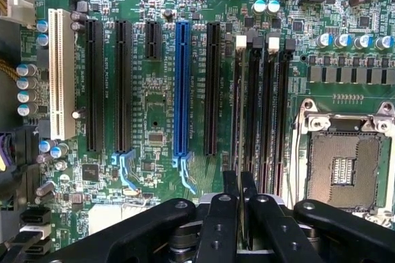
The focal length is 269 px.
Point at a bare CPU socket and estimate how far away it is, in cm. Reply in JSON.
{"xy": [343, 168], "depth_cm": 19.0}
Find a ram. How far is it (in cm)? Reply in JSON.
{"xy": [239, 141], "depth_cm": 18.8}
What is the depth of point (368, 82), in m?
0.181
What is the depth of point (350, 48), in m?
0.184
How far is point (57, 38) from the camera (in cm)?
17.3
